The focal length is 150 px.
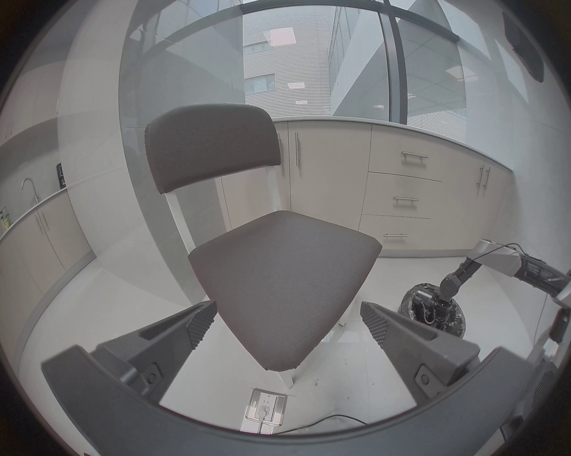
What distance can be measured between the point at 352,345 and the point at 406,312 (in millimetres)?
261

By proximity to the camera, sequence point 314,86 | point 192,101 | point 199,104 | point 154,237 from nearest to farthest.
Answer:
point 199,104
point 154,237
point 192,101
point 314,86

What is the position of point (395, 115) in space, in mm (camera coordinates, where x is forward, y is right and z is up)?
(833, 817, 835)

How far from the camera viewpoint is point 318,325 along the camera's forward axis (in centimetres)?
19.0

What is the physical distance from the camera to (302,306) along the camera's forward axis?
8.48 inches

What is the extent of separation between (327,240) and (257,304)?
0.23 meters

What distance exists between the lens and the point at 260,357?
15.9 centimetres

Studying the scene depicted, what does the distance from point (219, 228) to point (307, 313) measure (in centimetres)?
79.2

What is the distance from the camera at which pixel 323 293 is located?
0.23 m

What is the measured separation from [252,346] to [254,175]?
2.411 feet

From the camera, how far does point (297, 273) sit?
277 mm

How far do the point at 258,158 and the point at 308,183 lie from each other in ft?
1.14

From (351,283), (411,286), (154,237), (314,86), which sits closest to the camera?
(351,283)

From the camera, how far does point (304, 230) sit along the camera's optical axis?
1.375ft

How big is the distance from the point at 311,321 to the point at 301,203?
655 millimetres

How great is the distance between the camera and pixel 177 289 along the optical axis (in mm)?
568

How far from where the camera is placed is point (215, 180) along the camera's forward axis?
799mm

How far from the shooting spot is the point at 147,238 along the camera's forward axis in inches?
17.31

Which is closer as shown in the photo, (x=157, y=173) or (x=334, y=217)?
(x=157, y=173)

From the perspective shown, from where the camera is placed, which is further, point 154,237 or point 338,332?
point 338,332

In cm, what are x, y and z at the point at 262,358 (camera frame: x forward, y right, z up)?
(15.8, -3.0, -16.6)

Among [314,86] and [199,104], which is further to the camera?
[314,86]

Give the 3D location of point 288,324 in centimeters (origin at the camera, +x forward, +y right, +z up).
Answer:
(19.1, 0.3, -13.3)
